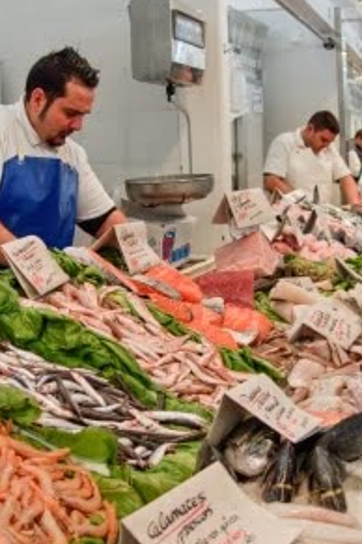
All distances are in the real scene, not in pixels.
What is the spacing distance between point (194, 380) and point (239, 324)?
95 cm

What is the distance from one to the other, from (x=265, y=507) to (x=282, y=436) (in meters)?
0.42

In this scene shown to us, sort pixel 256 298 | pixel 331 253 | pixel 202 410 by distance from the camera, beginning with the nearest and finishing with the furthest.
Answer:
pixel 202 410 < pixel 256 298 < pixel 331 253

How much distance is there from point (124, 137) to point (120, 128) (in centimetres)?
8

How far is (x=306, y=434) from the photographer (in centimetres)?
263

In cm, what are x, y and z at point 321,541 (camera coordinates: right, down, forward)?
(31, 59, 208)

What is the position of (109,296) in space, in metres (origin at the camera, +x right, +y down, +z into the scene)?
(-0.29, 0.10, 3.91)

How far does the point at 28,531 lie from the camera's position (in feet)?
6.91

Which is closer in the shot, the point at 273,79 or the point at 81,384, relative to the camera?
the point at 81,384

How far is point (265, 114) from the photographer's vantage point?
15.3 m

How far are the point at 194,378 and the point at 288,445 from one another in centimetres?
84

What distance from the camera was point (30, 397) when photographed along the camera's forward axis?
9.17 ft

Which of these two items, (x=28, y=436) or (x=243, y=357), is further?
(x=243, y=357)

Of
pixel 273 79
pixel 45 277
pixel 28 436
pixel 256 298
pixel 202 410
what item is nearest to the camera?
pixel 28 436

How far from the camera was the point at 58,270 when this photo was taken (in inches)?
149

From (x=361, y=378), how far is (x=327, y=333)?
1.95 feet

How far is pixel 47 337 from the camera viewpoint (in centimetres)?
332

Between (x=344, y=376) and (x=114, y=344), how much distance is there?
905 mm

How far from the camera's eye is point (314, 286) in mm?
5430

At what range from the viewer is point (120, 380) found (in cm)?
318

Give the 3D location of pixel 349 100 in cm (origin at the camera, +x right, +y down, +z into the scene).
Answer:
(295, -300, 1675)

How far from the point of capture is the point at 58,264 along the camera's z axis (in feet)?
13.0

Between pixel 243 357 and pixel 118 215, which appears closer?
pixel 243 357
